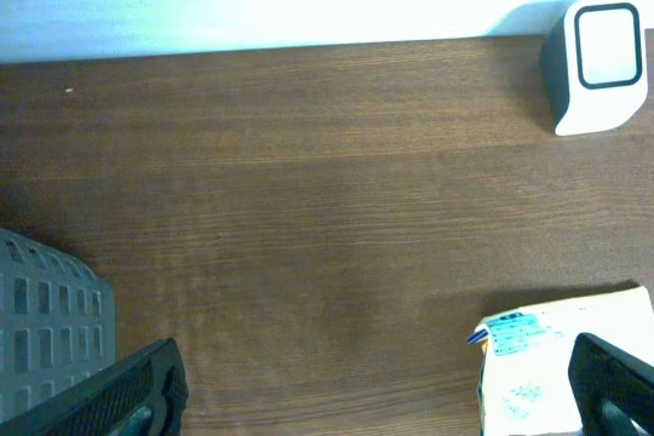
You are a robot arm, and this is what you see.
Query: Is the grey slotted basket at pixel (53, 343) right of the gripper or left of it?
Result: Left
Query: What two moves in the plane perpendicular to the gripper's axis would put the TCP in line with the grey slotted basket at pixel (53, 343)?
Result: Left: 0.251m, down: 0.145m
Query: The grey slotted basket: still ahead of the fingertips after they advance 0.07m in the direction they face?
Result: Yes
